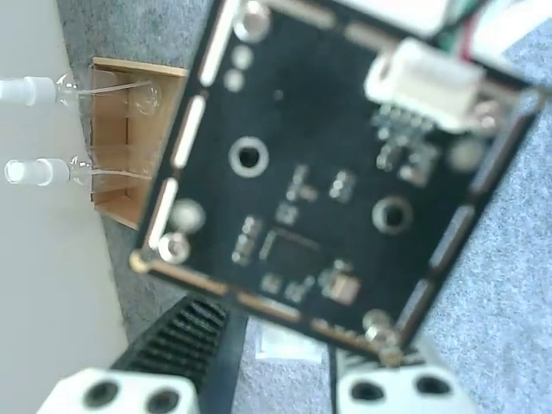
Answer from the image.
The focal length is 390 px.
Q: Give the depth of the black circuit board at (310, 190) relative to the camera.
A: Estimated at 7 cm.
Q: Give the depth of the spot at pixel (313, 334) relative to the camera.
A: Estimated at 8 cm.
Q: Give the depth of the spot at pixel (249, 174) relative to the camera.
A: Estimated at 8 cm.
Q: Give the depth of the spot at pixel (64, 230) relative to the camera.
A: Estimated at 46 cm.
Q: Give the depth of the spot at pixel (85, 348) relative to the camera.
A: Estimated at 47 cm.
